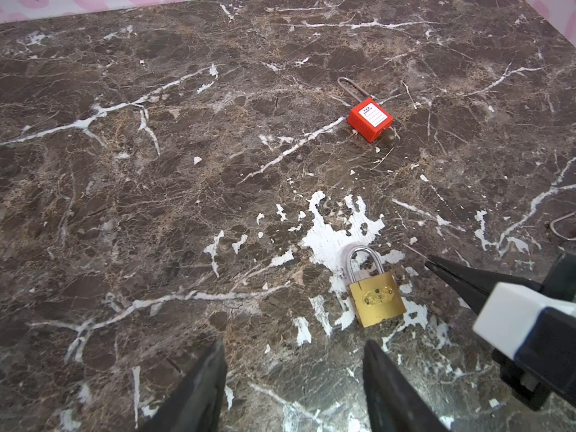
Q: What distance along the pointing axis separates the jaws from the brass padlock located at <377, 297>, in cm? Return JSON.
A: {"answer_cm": 11.4}
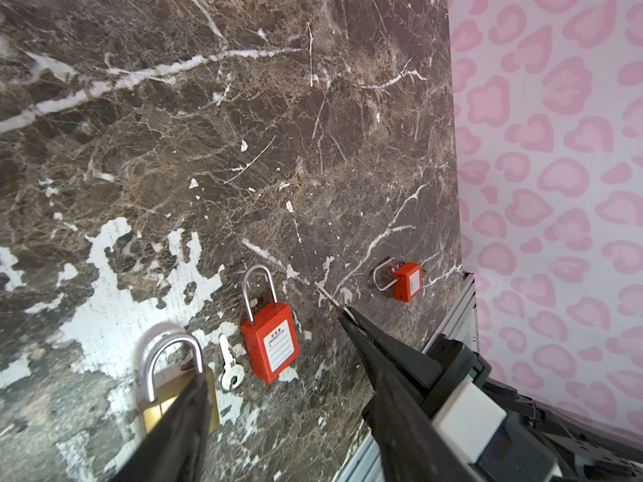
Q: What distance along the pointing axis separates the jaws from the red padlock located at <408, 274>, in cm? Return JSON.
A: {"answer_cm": 27.7}
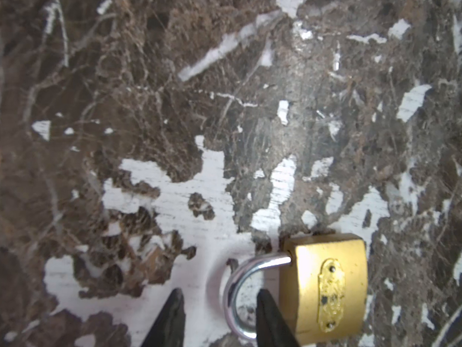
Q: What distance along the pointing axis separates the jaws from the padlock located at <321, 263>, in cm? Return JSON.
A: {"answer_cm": 2.2}
